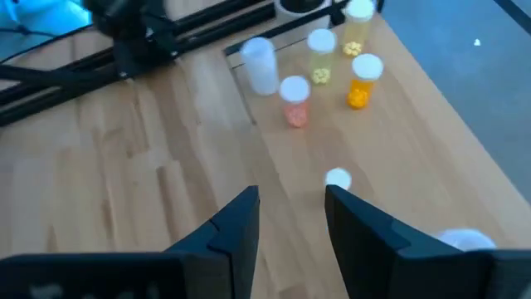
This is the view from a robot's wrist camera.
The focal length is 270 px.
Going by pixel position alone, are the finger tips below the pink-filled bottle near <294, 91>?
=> Yes.
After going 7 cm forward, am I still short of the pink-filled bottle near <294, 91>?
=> Yes.
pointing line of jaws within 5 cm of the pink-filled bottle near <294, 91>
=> Yes.
